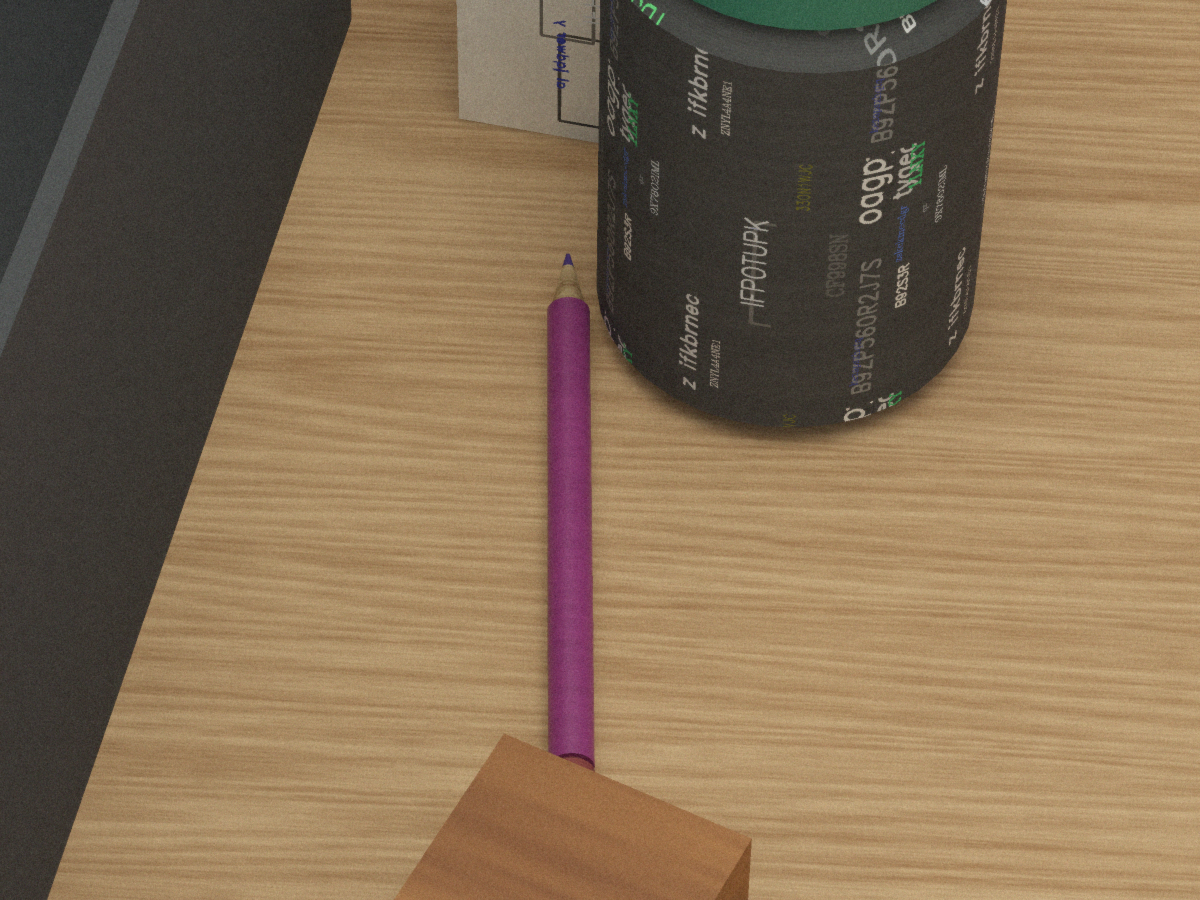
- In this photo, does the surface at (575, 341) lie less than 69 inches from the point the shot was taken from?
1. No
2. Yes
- 2. Yes
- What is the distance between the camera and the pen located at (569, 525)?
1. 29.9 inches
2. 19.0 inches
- 1. 29.9 inches
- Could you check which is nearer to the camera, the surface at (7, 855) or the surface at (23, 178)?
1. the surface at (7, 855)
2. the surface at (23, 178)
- 1. the surface at (7, 855)
